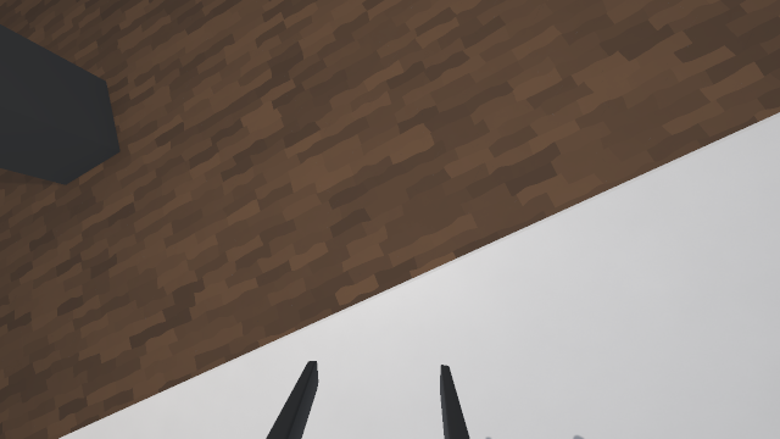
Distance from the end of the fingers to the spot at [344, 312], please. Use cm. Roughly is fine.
The fingertips are 11 centimetres from the spot at [344, 312].
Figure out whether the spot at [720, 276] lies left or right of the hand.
My answer: right.
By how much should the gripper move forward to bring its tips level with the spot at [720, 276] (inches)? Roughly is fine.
About 3 inches along the axis.
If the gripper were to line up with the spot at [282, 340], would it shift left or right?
Left!
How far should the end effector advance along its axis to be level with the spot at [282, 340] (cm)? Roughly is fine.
10 centimetres from the fingertips.
